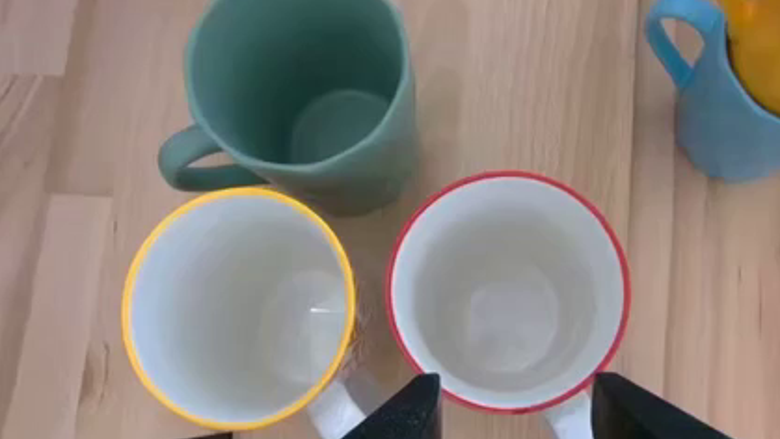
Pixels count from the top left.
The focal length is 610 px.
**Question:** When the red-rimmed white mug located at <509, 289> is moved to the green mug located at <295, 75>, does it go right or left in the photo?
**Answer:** Left

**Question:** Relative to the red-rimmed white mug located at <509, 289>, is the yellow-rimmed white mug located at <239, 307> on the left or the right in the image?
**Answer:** Left

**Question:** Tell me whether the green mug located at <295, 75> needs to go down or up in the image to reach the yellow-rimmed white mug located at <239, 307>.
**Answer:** Down

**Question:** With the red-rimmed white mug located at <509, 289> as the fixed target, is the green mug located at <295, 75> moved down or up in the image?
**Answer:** Down

